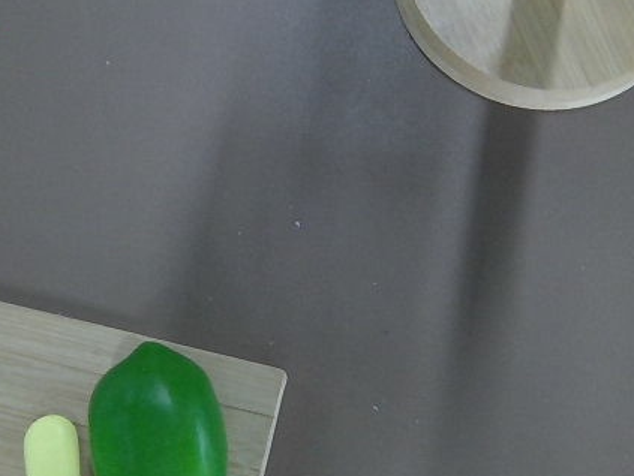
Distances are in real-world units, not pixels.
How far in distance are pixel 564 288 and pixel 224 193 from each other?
0.166 meters

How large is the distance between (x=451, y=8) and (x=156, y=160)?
162mm

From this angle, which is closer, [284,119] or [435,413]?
[435,413]

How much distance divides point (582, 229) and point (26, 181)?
0.870 feet

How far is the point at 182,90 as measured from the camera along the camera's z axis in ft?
1.118

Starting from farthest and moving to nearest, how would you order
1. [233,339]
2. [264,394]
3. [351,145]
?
[351,145], [233,339], [264,394]

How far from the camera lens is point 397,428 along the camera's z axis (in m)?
0.308

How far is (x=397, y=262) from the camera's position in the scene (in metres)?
0.326

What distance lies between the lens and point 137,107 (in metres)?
0.338

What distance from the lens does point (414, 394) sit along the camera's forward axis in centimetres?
31.2

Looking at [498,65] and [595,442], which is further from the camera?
[498,65]

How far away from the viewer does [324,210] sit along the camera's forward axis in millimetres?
330

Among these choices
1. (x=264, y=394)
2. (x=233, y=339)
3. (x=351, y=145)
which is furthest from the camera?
(x=351, y=145)

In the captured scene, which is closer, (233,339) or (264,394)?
(264,394)

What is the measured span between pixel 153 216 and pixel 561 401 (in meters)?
0.206

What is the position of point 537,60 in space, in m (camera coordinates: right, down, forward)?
(0.106, -0.086, 0.340)

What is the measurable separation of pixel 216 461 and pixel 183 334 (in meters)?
0.076

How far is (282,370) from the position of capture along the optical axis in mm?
298

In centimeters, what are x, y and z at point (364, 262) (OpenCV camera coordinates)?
(2.2, 1.2, 32.5)

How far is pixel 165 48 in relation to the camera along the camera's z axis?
1.133 feet

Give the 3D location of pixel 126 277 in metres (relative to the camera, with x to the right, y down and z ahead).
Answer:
(-0.088, 0.018, 0.319)

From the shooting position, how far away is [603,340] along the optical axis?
321mm

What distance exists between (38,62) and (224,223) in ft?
0.407
